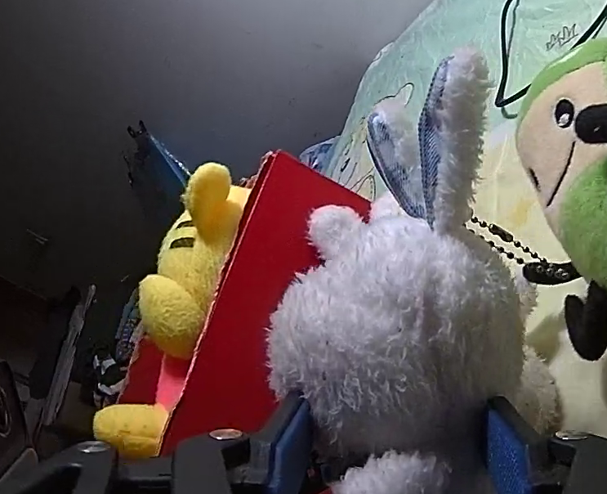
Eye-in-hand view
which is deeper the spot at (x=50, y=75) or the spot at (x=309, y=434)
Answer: the spot at (x=50, y=75)
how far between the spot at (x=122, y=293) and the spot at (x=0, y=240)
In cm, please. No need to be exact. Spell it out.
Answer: one hundred thirty-one centimetres
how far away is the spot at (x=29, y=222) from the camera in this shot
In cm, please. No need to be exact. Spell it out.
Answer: one hundred eighty-four centimetres
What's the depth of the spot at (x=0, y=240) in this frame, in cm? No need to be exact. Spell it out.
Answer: two hundred fourteen centimetres
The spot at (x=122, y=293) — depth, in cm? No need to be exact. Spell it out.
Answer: one hundred twelve centimetres
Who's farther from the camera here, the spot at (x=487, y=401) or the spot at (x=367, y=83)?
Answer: the spot at (x=367, y=83)
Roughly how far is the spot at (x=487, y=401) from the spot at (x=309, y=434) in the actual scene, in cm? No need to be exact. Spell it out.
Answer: four centimetres
